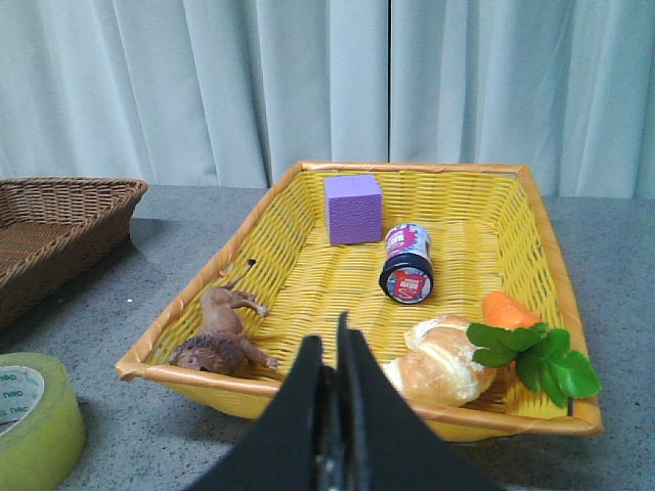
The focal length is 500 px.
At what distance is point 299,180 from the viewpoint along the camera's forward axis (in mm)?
619

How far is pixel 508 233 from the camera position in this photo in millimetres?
539

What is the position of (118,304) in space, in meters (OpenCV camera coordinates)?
(-0.210, 0.072, 0.517)

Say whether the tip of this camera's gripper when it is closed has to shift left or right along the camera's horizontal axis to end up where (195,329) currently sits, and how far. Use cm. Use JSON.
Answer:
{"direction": "left", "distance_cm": 10.2}

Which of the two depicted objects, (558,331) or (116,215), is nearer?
(558,331)

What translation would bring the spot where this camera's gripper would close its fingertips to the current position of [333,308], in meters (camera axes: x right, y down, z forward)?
(0.005, 0.039, 0.362)

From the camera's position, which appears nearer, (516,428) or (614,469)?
(516,428)

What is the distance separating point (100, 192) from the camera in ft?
2.17

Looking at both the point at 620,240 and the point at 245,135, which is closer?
the point at 620,240

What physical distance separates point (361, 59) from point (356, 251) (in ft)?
0.92

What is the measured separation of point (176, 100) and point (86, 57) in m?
0.16

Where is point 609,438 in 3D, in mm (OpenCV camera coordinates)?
(188, 135, 335)

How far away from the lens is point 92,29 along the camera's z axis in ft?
2.53

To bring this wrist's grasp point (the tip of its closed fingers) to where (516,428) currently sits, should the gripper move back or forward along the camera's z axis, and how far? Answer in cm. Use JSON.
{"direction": "forward", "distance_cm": 16.1}

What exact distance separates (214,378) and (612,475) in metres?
0.25

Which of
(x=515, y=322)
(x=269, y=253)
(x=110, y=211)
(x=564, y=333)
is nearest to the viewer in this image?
(x=564, y=333)

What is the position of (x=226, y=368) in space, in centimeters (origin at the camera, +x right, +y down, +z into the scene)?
(-6.8, 9.4, 35.1)

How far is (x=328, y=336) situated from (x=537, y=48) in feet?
1.53

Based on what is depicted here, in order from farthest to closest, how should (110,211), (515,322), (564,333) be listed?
(110,211) → (515,322) → (564,333)

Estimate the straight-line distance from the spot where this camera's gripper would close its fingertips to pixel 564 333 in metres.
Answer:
0.23

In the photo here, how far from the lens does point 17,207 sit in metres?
0.70

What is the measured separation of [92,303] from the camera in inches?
20.52

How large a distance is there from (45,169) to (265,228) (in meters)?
0.57

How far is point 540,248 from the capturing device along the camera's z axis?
43.0 centimetres

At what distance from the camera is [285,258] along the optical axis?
54.4 centimetres

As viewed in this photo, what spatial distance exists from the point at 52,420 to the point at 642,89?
70.8cm

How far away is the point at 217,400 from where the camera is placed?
0.33m
